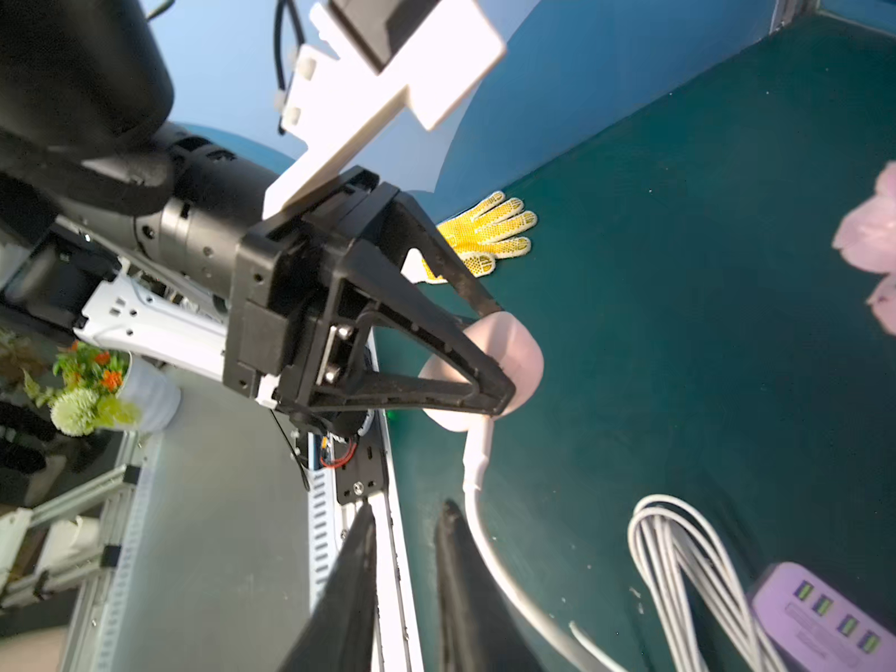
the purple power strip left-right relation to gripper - Right
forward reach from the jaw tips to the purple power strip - 7.5 cm
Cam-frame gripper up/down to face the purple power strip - Down
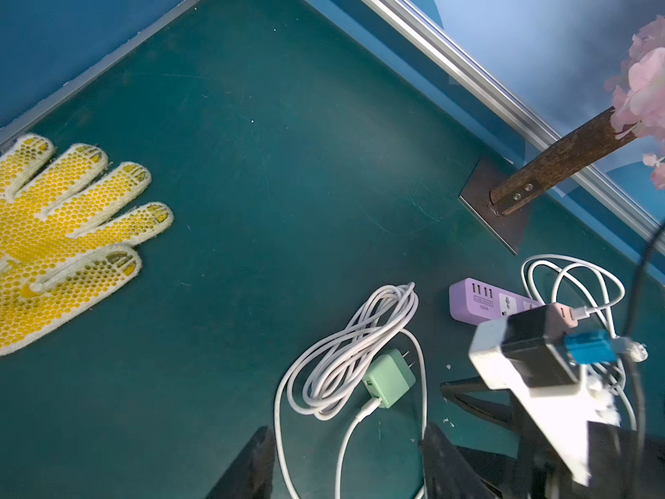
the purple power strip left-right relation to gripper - Right
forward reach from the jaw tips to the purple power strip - 24.7 cm
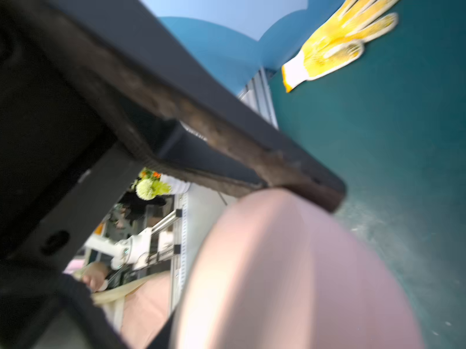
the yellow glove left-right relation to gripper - Right
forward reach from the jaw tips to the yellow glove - 36.8 cm
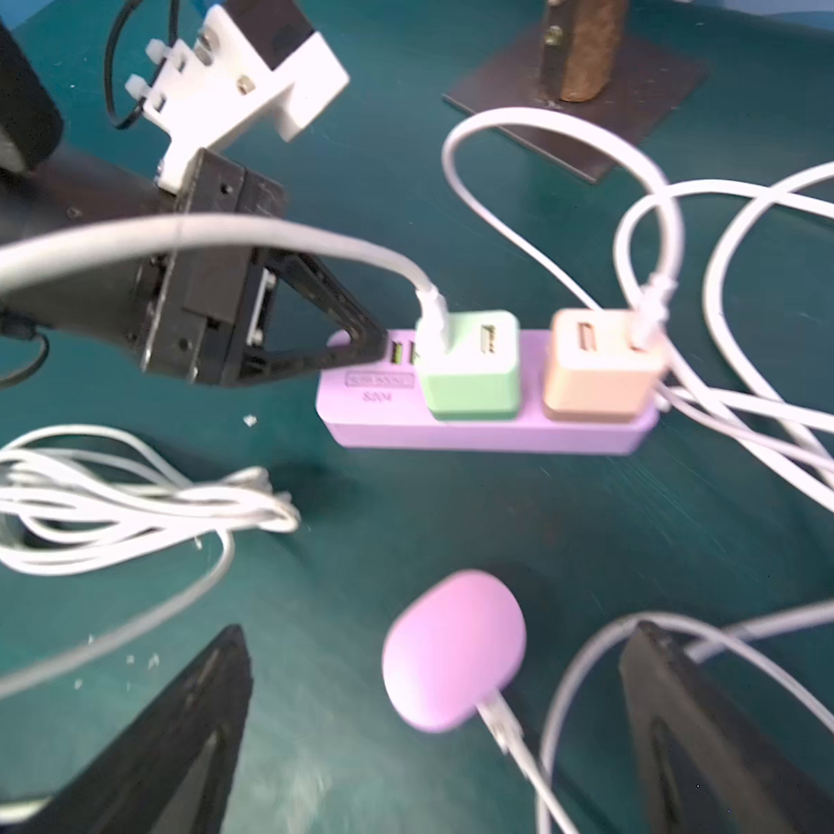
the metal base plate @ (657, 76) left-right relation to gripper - Right
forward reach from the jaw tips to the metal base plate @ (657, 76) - 36.8 cm
